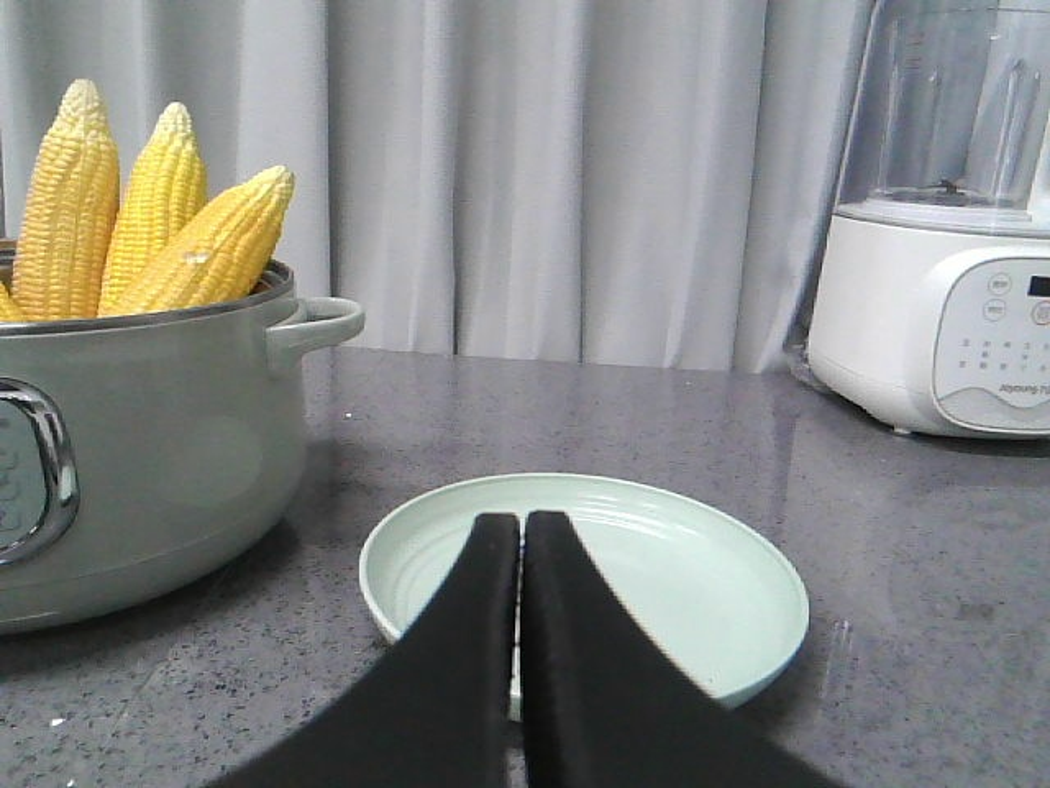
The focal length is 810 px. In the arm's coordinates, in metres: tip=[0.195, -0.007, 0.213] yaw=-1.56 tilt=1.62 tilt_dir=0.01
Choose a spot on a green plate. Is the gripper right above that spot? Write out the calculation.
Green plate: at (657, 575)
Where the gripper would land: below the image
Gap right in the image: about 0.076 m
Gap up in the image: about 0.244 m
Image right, in the arm's axes = (cos(yaw), sin(yaw)) = (cos(-1.56), sin(-1.56)) = (0.011, -1.000)
Image up, in the arm's axes = (-sin(yaw), cos(yaw)) = (1.000, 0.011)
Move = gap right * image right + gap up * image up = 0.076 * (0.011, -1.000) + 0.244 * (1.000, 0.011) = (0.245, -0.073) m
Target = tip + move = (0.195, -0.007) + (0.245, -0.073) = (0.440, -0.080) m
Length of the move = sqrt(0.245^2 + (-0.073)^2) = 0.256 m
Lined up (within 0.02 m)? 0.256 >= 0.02, so no
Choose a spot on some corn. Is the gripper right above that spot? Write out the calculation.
Corn: at (156, 215)
Where the gripper would land: below the image
Gap right in the image: about -0.198 m
Gap up in the image: about 0.350 m
Image right, in the arm's axes = (cos(yaw), sin(yaw)) = (cos(-1.56), sin(-1.56)) = (0.011, -1.000)
Image up, in the arm's axes = (-sin(yaw), cos(yaw)) = (1.000, 0.011)
Move = gap right * image right + gap up * image up = -0.198 * (0.011, -1.000) + 0.350 * (1.000, 0.011) = (0.348, 0.202) m
Target = tip + move = (0.195, -0.007) + (0.348, 0.202) = (0.543, 0.195) m
Length of the move = sqrt(0.348^2 + 0.202^2) = 0.402 m
Lined up (within 0.02 m)? 0.402 >= 0.02, so no
